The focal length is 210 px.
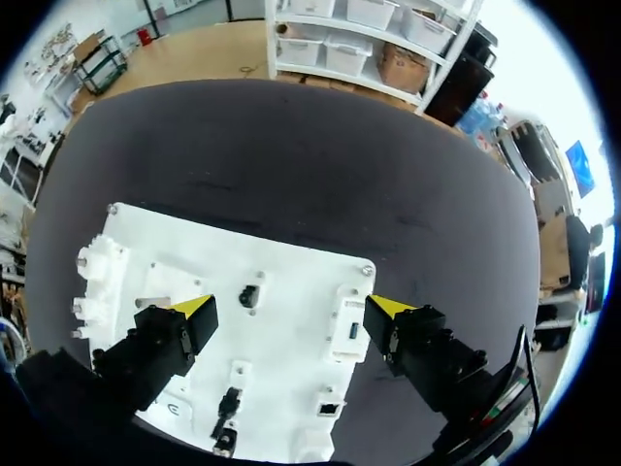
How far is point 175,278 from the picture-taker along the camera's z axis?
148 millimetres

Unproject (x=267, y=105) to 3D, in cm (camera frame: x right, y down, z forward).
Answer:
(-3.9, -14.9, 21.8)

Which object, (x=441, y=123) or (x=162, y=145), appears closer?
(x=162, y=145)

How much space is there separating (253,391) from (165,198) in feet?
0.670

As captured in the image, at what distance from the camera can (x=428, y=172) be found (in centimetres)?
20.5

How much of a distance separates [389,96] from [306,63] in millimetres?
616

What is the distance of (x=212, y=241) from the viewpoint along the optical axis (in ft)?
0.541

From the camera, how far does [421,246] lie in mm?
181

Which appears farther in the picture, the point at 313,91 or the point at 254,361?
the point at 313,91

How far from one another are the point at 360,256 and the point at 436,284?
9.3 cm

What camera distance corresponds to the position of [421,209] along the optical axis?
19.2 centimetres

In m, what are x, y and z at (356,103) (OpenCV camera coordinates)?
(0.076, -0.163, 0.228)

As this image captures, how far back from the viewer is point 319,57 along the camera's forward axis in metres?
0.991

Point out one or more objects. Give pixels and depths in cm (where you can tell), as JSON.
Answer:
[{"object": "socket", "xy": [351, 329], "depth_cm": 13.1}, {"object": "small black connector", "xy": [249, 294]}]

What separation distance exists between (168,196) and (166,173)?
0.031 metres

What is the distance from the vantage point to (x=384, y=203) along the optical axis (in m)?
0.191

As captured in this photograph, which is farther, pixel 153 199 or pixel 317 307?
pixel 153 199

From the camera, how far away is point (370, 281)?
0.160 metres
